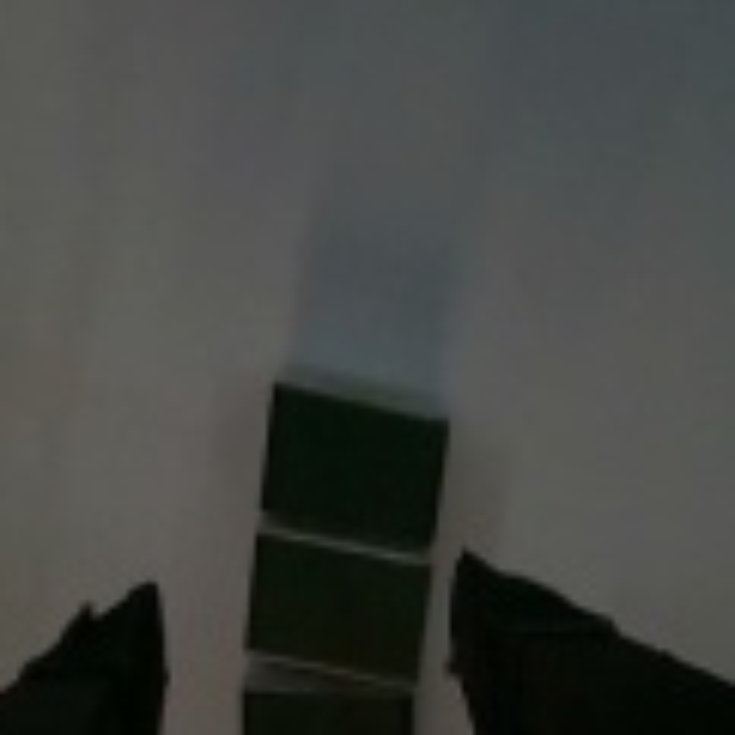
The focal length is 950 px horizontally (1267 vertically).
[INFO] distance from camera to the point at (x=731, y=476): 25.8 cm
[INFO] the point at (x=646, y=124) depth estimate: 25.6 cm
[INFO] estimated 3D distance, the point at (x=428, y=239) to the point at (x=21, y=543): 13.0 cm
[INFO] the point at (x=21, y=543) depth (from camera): 26.0 cm
